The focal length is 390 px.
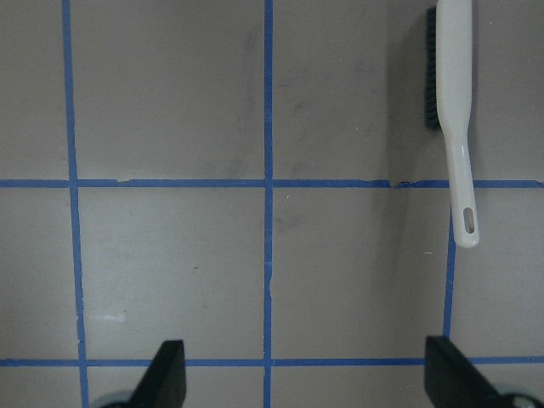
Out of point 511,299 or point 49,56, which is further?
point 511,299

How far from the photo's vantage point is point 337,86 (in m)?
0.484

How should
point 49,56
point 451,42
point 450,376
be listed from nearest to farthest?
1. point 450,376
2. point 451,42
3. point 49,56

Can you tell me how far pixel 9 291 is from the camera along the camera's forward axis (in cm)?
50.7

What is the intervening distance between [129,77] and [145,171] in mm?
115

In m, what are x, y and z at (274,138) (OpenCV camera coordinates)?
(-0.003, -0.079, 0.490)

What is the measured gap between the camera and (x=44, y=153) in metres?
0.486

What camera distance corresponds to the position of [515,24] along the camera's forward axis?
47.9 cm

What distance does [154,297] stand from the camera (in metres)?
0.512

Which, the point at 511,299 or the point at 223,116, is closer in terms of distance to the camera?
the point at 223,116

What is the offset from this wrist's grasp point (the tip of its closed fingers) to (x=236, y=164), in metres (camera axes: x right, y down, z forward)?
(-0.062, -0.106, 0.333)

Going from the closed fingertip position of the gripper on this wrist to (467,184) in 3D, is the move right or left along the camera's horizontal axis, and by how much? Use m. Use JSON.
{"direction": "right", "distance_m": 0.198}

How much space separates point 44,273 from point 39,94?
0.225m

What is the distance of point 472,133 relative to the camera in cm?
49.4

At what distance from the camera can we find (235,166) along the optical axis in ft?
1.618

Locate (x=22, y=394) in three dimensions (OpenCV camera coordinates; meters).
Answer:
(-0.343, 0.261, 0.525)

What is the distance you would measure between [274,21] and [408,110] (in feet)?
0.646

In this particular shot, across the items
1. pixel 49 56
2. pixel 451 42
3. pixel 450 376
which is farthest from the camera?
pixel 49 56

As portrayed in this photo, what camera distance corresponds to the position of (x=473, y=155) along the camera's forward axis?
1.633 ft

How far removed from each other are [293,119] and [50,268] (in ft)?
1.196

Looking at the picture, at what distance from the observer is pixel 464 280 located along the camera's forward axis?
517mm

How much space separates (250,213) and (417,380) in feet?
1.055

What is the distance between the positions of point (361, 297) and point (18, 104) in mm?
495

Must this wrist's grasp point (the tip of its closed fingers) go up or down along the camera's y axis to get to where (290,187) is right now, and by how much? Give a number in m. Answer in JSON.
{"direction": "up", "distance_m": 0.078}

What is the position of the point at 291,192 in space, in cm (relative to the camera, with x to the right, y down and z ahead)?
(1.9, -1.1, 49.9)

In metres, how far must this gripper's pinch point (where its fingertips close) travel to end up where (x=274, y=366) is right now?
0.401
